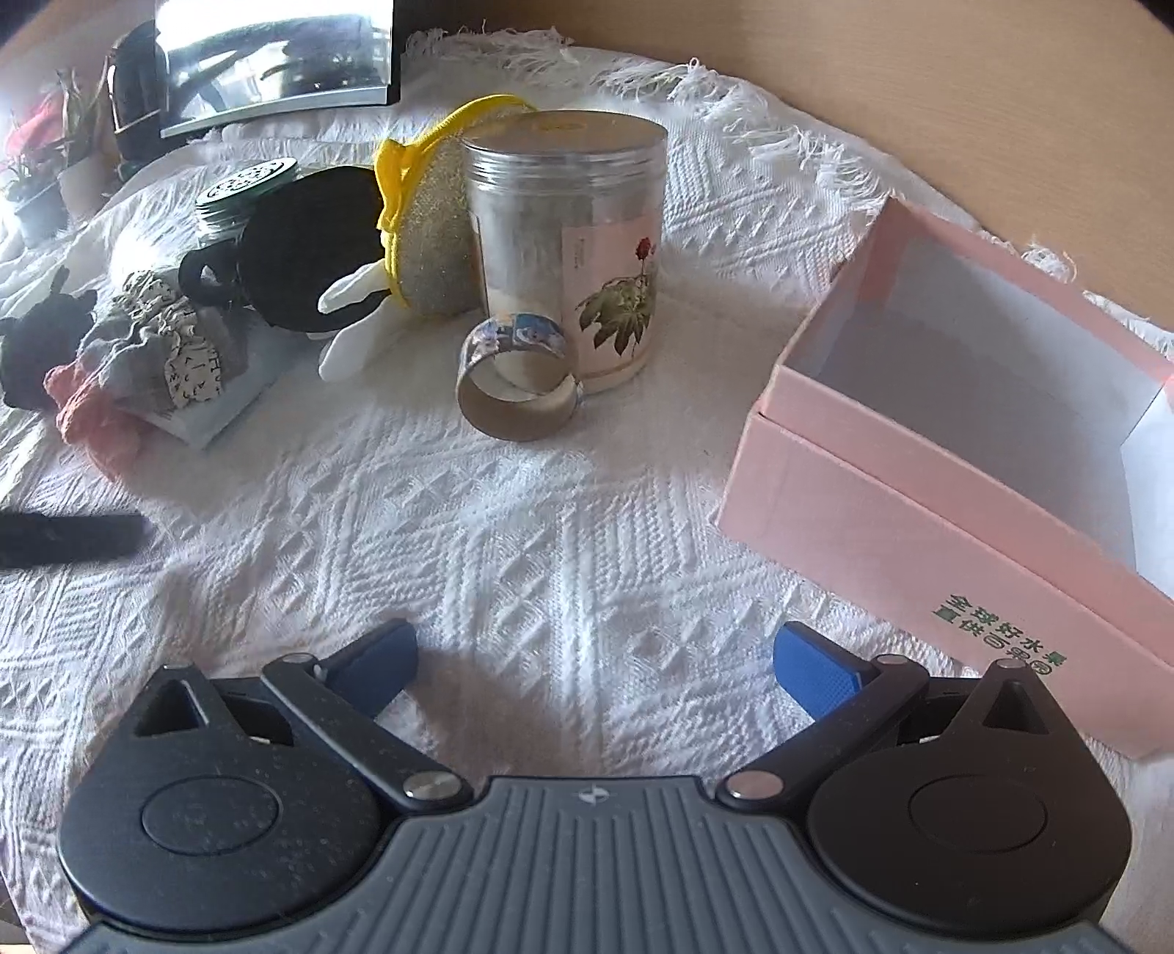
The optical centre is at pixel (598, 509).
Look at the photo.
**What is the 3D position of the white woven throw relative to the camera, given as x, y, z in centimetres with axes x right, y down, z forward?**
[0.0, 3.9, 15.2]

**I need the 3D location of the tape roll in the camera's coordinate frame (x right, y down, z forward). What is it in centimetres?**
[-2.4, -3.3, 19.0]

